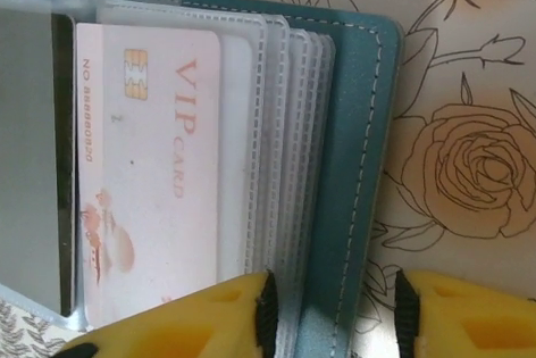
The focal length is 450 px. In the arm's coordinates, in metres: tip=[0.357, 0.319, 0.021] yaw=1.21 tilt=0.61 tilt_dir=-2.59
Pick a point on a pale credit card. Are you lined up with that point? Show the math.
Pale credit card: pixel (149, 81)
Where the gripper would land if it went straight down: (342, 287)
Offset right in the image ≈ -0.039 m
Offset up in the image ≈ 0.044 m
Image right, in the arm's axes = (cos(yaw), sin(yaw)) = (cos(1.21), sin(1.21)) = (0.353, 0.936)
Image up, in the arm's axes = (-sin(yaw), cos(yaw)) = (-0.936, 0.353)
Move = offset right × image right + offset up × image up = -0.039 × (0.353, 0.936) + 0.044 × (-0.936, 0.353) = (-0.055, -0.021) m
Target = tip + move = (0.357, 0.319) + (-0.055, -0.021) = (0.302, 0.298) m
Distance to move = √((-0.055)² + (-0.021)²) = 0.059 m
Lined up (within 0.02 m)? 0.059 ≥ 0.02, so no
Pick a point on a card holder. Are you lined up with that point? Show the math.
Card holder: pixel (312, 96)
Where the gripper would land if it went straight down: (342, 287)
Offset right in the image ≈ -0.003 m
Offset up in the image ≈ 0.041 m
Image right, in the arm's axes = (cos(yaw), sin(yaw)) = (cos(1.21), sin(1.21)) = (0.353, 0.936)
Image up, in the arm's axes = (-sin(yaw), cos(yaw)) = (-0.936, 0.353)
Move = offset right × image right + offset up × image up = -0.003 × (0.353, 0.936) + 0.041 × (-0.936, 0.353) = (-0.039, 0.012) m
Target = tip + move = (0.357, 0.319) + (-0.039, 0.012) = (0.318, 0.331) m
Distance to move = √((-0.039)² + 0.012²) = 0.041 m
Lined up (within 0.02 m)? 0.041 ≥ 0.02, so no
